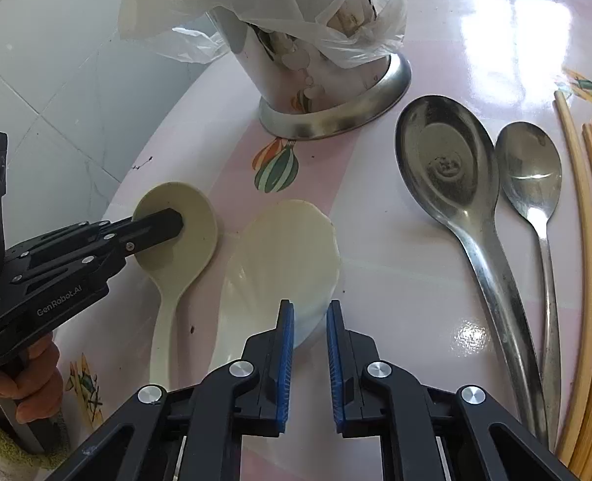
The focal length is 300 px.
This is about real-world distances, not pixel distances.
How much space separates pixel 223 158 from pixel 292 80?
0.269ft

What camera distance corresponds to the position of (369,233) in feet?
0.45

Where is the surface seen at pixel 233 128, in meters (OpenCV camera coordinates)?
(-0.050, -0.089, 0.227)

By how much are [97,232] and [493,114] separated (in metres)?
0.25

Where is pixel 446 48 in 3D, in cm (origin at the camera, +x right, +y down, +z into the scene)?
(11.1, -14.6, 17.4)

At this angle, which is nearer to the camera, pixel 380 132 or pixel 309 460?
pixel 309 460

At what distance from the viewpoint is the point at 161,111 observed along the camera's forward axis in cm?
52.7

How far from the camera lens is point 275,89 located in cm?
17.0

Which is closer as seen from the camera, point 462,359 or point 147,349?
point 462,359

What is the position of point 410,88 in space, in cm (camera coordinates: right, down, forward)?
(7.3, -9.9, 16.9)

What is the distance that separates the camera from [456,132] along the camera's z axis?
0.11m

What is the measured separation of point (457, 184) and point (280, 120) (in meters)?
0.12

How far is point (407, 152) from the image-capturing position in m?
0.12

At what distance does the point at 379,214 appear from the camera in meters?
0.14

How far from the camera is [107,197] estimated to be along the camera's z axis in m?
0.48

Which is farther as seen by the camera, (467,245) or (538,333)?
(467,245)

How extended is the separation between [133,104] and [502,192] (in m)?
0.59

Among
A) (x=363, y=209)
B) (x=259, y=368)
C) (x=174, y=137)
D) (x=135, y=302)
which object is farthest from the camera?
(x=174, y=137)

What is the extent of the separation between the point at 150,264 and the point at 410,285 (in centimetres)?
14.6

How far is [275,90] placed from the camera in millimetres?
170

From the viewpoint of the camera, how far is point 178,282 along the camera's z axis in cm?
17.1

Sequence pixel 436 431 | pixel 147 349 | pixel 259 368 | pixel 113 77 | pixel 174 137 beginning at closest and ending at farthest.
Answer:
pixel 436 431 → pixel 259 368 → pixel 147 349 → pixel 174 137 → pixel 113 77

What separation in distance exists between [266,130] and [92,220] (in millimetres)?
440
